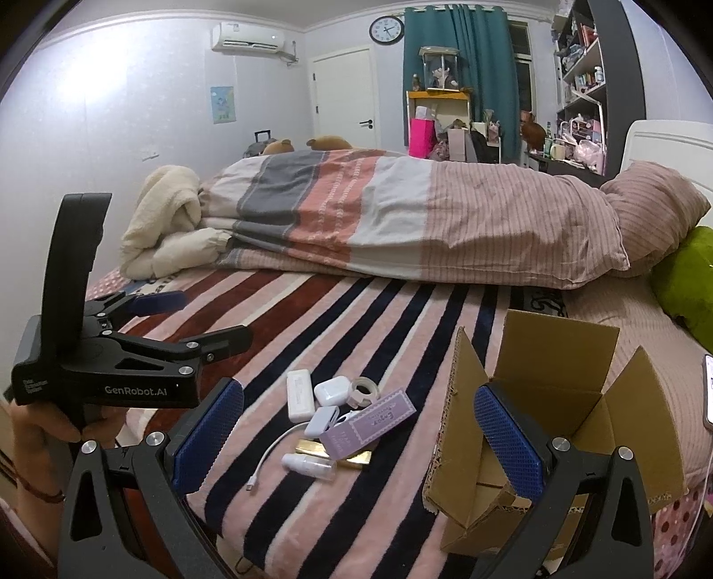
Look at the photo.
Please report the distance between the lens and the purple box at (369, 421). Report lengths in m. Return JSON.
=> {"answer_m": 0.28}
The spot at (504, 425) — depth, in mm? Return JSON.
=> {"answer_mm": 81}
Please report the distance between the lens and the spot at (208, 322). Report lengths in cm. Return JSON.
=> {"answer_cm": 50}
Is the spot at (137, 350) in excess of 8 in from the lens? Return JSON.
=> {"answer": false}
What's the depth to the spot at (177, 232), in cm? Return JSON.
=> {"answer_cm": 70}
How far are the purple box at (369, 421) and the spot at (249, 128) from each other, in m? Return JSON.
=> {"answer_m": 2.94}
